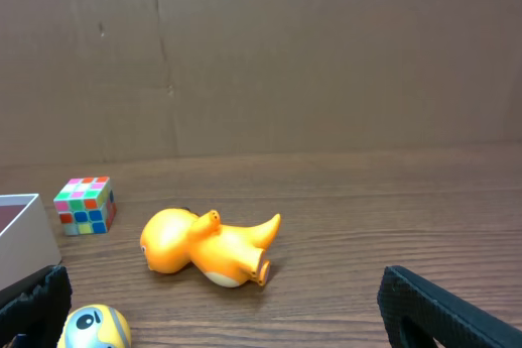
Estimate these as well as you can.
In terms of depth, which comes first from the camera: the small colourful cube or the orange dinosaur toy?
orange dinosaur toy
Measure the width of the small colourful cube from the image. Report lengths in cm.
7.5
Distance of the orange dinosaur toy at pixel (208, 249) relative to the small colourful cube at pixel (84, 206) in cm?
19.2
